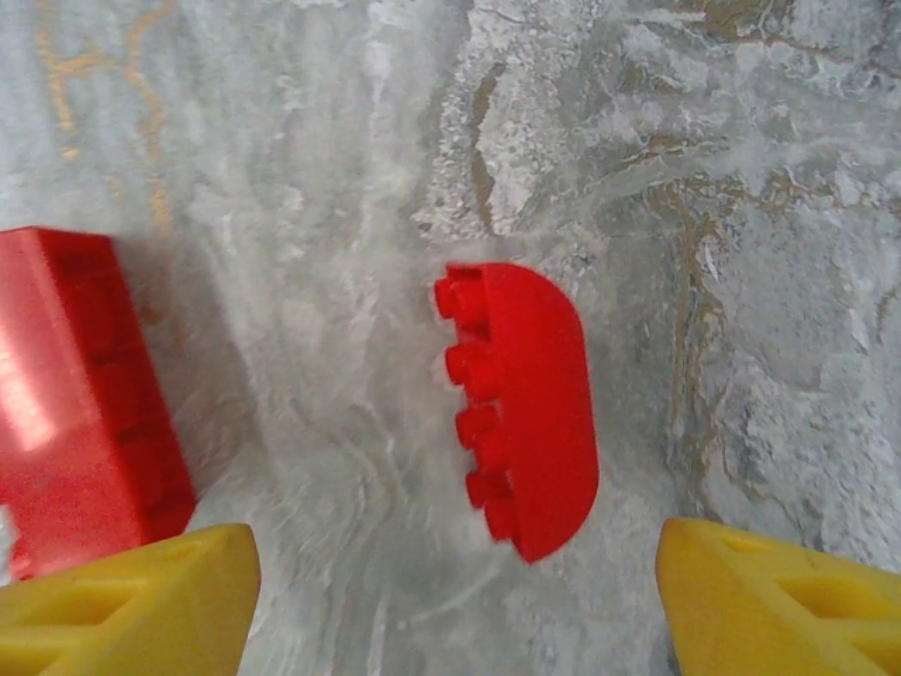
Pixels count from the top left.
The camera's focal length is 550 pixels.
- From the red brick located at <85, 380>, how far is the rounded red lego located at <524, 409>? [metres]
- 0.077 metres.
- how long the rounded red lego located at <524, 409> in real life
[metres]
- 0.061 metres.
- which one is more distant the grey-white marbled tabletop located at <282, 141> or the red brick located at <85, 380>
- The grey-white marbled tabletop.
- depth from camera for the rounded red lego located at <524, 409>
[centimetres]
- 10.9 centimetres.
